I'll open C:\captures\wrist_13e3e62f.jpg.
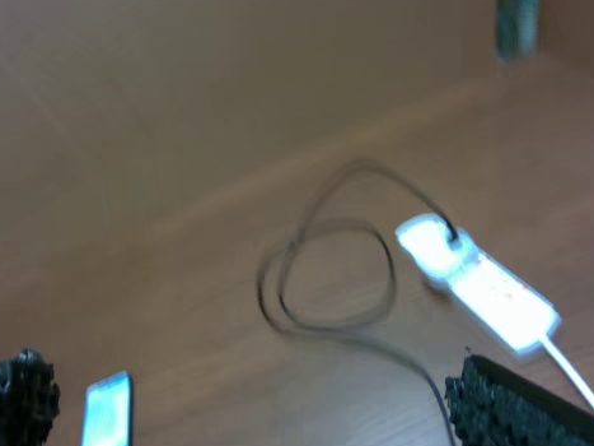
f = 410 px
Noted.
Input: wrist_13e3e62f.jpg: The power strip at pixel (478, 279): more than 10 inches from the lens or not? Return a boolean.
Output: True
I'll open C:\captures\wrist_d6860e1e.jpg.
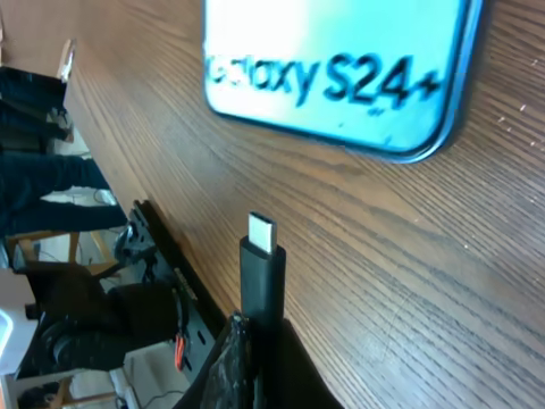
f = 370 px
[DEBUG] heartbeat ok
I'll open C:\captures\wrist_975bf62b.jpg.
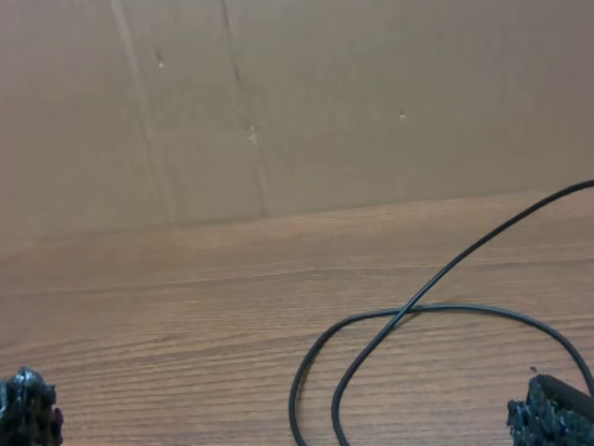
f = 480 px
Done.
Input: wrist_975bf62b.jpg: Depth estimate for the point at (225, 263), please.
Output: Approximately 22.0 inches
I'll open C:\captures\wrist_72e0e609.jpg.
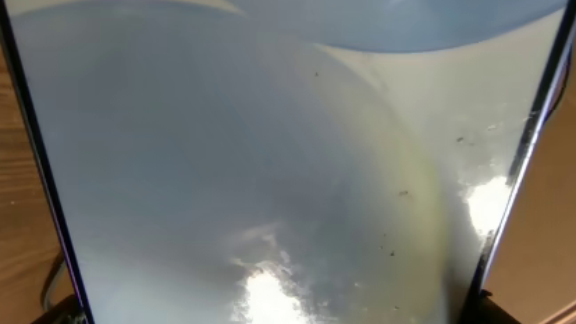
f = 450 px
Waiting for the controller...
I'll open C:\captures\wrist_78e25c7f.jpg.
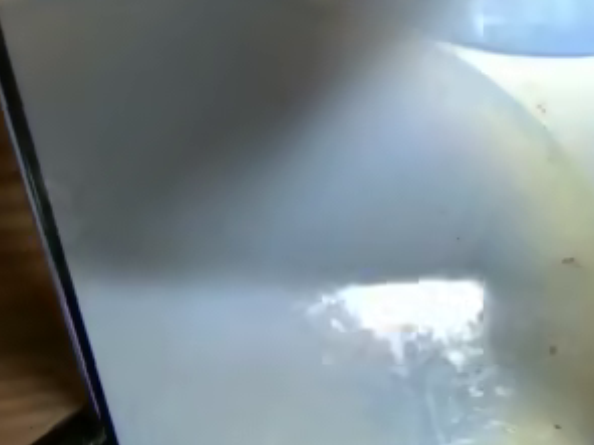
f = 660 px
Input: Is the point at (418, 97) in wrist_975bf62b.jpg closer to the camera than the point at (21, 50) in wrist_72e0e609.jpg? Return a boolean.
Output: False
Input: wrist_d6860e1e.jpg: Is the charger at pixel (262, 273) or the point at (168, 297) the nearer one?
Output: The charger at pixel (262, 273)
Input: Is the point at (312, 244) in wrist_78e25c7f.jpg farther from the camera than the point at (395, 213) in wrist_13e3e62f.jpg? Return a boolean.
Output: False
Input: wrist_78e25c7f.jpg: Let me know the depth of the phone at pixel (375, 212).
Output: Approximately 2.7 inches
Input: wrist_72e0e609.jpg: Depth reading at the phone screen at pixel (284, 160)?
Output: Approximately 2.8 inches
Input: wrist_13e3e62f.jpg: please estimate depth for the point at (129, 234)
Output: Approximately 33.4 inches
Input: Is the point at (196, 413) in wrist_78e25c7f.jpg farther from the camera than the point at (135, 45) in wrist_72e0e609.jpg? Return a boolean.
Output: True
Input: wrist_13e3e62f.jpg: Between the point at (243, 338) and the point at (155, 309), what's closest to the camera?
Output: The point at (243, 338)
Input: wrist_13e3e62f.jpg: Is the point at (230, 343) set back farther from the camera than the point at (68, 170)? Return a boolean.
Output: False
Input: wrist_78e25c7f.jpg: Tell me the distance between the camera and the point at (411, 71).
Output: Approximately 2.4 inches
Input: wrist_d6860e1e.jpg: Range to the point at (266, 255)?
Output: Approximately 3.4 inches
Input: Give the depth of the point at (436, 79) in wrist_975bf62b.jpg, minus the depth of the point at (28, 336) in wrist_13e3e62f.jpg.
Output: -6.9 inches
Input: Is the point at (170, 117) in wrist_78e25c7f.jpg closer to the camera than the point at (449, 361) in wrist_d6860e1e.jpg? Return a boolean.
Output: True
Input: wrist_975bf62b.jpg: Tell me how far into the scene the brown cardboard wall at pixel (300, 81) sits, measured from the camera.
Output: Approximately 23.0 inches
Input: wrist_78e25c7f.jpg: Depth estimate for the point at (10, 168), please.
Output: Approximately 3.1 inches
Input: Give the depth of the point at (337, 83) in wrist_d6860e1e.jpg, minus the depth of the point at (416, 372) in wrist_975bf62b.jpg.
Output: -10.8 inches
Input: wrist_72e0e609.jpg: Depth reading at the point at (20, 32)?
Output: Approximately 2.3 inches
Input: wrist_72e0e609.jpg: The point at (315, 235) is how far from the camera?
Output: Approximately 3.1 inches
